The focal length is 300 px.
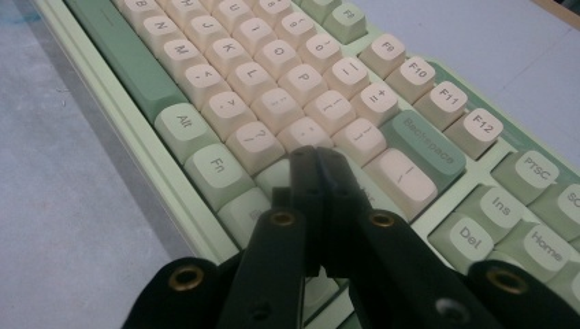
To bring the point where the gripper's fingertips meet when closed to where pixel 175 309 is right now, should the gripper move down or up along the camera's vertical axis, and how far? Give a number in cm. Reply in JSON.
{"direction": "down", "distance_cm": 1.8}

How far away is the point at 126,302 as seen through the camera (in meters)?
0.10

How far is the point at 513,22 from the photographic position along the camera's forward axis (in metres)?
0.26

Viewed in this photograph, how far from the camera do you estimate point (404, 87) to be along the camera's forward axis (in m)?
0.14

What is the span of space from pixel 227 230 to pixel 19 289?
74 mm

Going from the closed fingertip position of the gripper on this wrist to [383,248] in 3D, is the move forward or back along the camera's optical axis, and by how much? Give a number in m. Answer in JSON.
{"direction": "back", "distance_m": 0.049}

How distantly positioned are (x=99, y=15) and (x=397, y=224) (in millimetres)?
156

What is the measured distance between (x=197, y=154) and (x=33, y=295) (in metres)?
0.07

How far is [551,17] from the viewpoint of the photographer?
278 mm

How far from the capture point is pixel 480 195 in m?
0.12

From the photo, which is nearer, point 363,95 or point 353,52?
point 363,95

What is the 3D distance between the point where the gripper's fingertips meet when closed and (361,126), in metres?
0.04

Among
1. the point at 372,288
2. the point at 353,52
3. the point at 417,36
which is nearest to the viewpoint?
the point at 372,288

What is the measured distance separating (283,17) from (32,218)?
14.2 cm

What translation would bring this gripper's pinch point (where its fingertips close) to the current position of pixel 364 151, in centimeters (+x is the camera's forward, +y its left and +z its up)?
(0.7, -2.1, 1.4)

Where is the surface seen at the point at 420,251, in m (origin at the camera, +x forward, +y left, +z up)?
(0.062, -0.028, -0.018)

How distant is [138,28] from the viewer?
14.0cm

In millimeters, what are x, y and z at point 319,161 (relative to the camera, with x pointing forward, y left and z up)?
(93, -10, 1)

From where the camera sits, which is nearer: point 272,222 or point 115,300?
point 272,222

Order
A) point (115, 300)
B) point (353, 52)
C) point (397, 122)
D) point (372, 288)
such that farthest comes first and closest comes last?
point (353, 52), point (397, 122), point (115, 300), point (372, 288)

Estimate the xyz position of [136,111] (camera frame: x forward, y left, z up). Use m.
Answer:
(0.121, 0.063, 0.022)

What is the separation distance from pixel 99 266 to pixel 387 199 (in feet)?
0.36

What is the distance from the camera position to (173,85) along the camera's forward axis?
0.12 metres

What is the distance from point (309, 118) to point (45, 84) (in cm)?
13.2

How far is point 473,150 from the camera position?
12.8cm

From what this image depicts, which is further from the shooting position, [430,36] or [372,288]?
[430,36]

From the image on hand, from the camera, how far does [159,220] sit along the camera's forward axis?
122 mm
